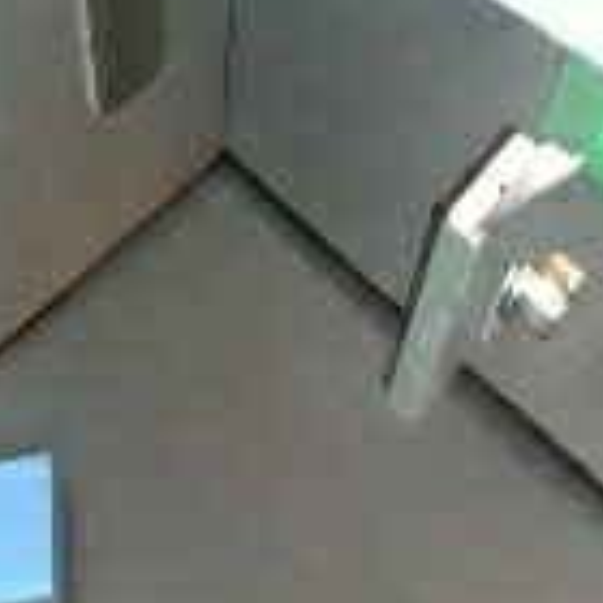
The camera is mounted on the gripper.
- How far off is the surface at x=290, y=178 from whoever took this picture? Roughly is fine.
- 39 cm.
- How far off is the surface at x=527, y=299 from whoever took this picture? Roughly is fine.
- 12 cm.
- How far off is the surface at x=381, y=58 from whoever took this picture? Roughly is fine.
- 37 cm.
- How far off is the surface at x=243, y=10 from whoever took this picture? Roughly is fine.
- 41 cm.
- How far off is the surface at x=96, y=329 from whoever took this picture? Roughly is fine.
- 34 cm.
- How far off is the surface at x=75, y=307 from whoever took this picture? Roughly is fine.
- 35 cm.
